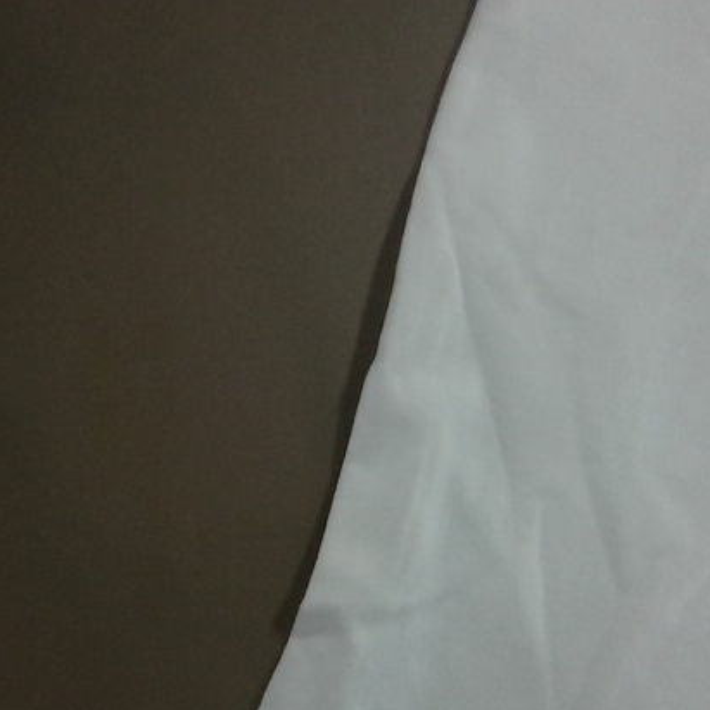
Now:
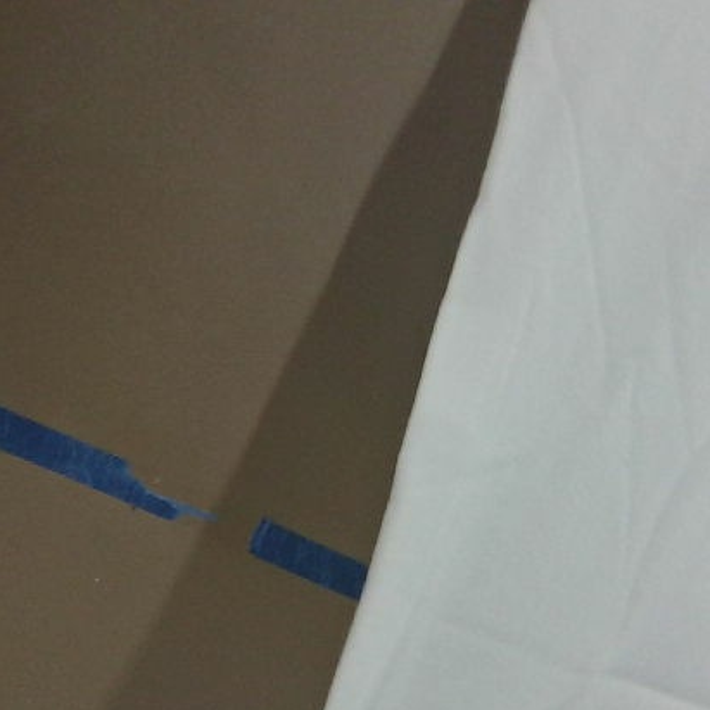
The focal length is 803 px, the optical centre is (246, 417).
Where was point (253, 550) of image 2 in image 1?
out of view
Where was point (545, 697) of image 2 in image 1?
out of view
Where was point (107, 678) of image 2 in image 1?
out of view
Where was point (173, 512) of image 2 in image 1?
out of view
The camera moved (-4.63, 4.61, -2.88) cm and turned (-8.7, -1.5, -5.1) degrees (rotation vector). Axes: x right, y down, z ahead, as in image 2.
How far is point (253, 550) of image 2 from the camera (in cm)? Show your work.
Same point in image 1: out of view, so can't triangulate
Estimated depth ≈ 21.1 cm
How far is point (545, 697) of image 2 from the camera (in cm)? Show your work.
Same point in image 1: out of view, so can't triangulate
Estimated depth ≈ 21.1 cm
